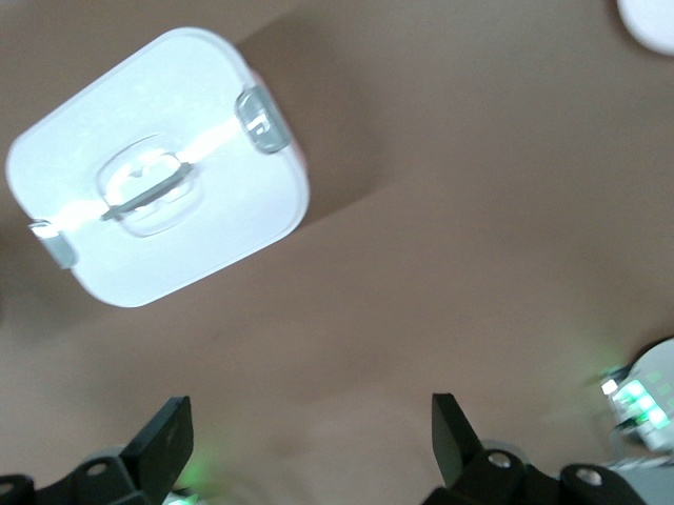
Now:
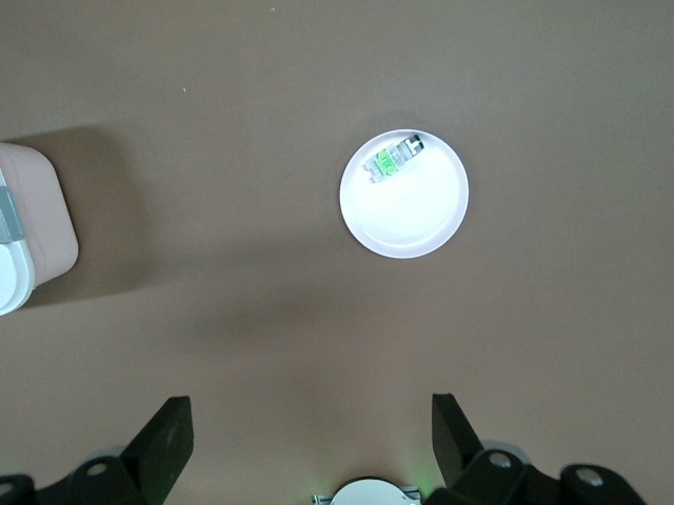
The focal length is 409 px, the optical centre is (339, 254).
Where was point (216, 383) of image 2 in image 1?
[479, 272]
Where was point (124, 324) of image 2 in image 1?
[367, 234]
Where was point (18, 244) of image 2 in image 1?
[287, 150]
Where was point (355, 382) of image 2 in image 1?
[648, 229]
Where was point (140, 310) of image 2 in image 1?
[382, 215]
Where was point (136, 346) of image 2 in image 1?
[384, 255]
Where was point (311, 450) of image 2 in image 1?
[598, 320]
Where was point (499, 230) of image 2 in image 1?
out of view
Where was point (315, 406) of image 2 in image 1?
[599, 269]
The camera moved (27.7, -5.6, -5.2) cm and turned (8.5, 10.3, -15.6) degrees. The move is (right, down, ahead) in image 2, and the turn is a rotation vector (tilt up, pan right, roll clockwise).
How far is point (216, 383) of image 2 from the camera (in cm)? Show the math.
Match in image 1: (479, 272)
Lens distortion: small
With the camera's turn undone = (479, 272) rotated by (-8.5, -10.3, 15.6) degrees = (386, 358)
Parallax in x = 386 − 216 = 170 px
Pixels from centre = 386 − 339 = 47 px
Depth = (focal length × move right − pixels from centre × move ahead) / parallax = (409 × 27.7 − 47 × (-5.2)) / 170 = (11329.3 − (-244.4)) / 170 = 11573.7 / 170 = 68.1 cm
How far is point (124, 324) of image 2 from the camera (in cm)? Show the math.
Match in image 1: (367, 234)
Lens distortion: small
With the camera's turn undone = (367, 234) rotated by (-8.5, -10.3, 15.6) degrees = (290, 293)
Parallax in x = 290 − 124 = 166 px
Pixels from centre = 290 − 339 = -49 px
Depth = (focal length × move right − pixels from centre × move ahead) / parallax = (409 × 27.7 − (-49) × (-5.2)) / 166 = (11329.3 − 254.8) / 166 = 11074.5 / 166 = 66.7 cm
